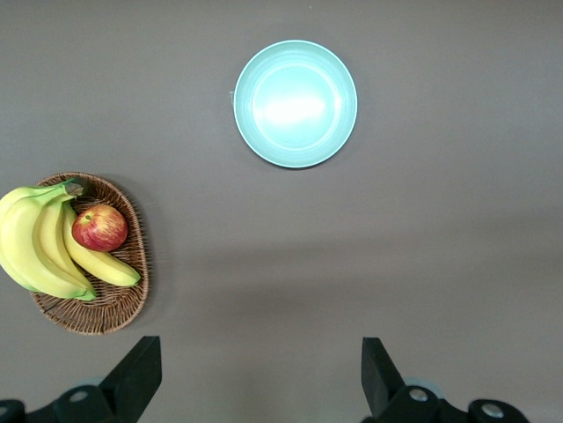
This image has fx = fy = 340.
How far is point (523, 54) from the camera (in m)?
0.56
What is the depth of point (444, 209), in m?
0.59
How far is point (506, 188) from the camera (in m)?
0.59
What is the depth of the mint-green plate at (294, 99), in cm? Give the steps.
Actual size: about 19.9 cm
Edge pixels: (295, 40), (295, 167)
Size in pixels = 167 - 40 = 127 px
Distance from the camera = focal length * actual size / size in pixels = 340 * 19.9 / 127 = 53.3 cm
